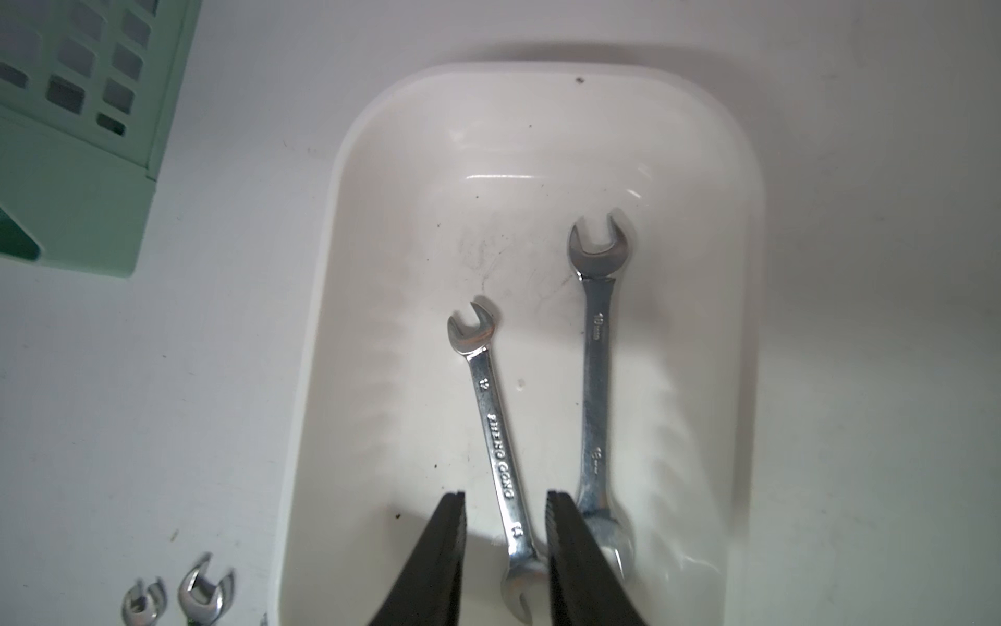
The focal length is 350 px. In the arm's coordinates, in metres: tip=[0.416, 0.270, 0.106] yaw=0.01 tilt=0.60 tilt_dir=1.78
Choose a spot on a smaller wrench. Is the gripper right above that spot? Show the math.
Smaller wrench: pixel (494, 433)
Where the gripper would land: (524, 436)
Error right in the picture ~ -0.015 m
Error up in the picture ~ 0.000 m
Picture right, in the arm's axes = (cos(yaw), sin(yaw)) = (cos(0.01), sin(0.01)) = (1.000, 0.010)
Picture up, in the arm's axes = (-sin(yaw), cos(yaw)) = (-0.010, 1.000)
Move = error right * picture right + error up * picture up = -0.015 * (1.000, 0.010) + 0.000 * (-0.010, 1.000) = (-0.015, 0.000) m
New position = tip + move = (0.416, 0.270) + (-0.015, 0.000) = (0.401, 0.270) m
Length of the move = sqrt((-0.015)**2 + 0.000**2) = 0.015 m
Lined up (within 0.02 m)? 0.015 < 0.02, so yes
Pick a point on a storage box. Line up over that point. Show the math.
Storage box: pixel (488, 217)
Where the gripper would land: (524, 436)
Error right in the picture ~ -0.019 m
Error up in the picture ~ 0.110 m
Picture right, in the arm's axes = (cos(yaw), sin(yaw)) = (cos(0.01), sin(0.01)) = (1.000, 0.010)
Picture up, in the arm's axes = (-sin(yaw), cos(yaw)) = (-0.010, 1.000)
Move = error right * picture right + error up * picture up = -0.019 * (1.000, 0.010) + 0.110 * (-0.010, 1.000) = (-0.020, 0.110) m
New position = tip + move = (0.416, 0.270) + (-0.020, 0.110) = (0.396, 0.380) m
Length of the move = sqrt((-0.020)**2 + 0.110**2) = 0.112 m
Lined up before moving (within 0.02 m)? 0.112 >= 0.02, so no
